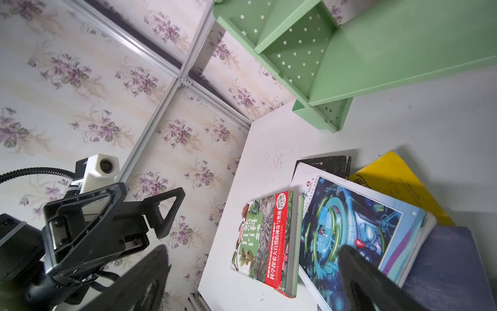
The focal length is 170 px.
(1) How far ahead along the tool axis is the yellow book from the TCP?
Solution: 18.7 centimetres.
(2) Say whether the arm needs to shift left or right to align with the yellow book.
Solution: Right.
